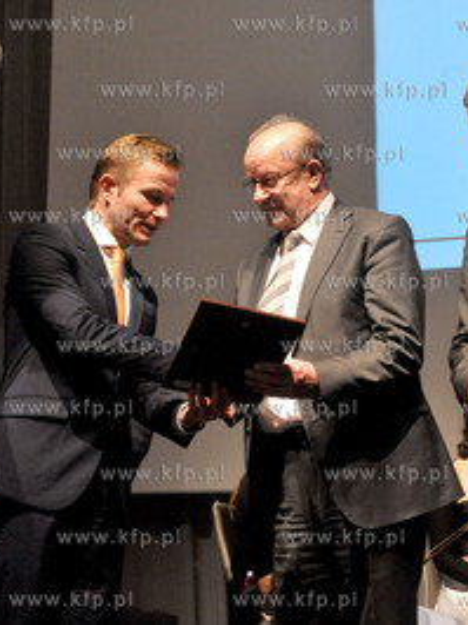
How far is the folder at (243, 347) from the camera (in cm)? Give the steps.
Edges: (165, 385), (304, 323)
Real span ≈ 32.7 cm
Span in pixels = sqrt((304 - 165)^2 + (385 - 323)^2) = 152 px
Focal length ≈ 1180 px
Depth = focal length * real span / span in pixels = 1180 * 32.7 / 152 = 253.9 cm
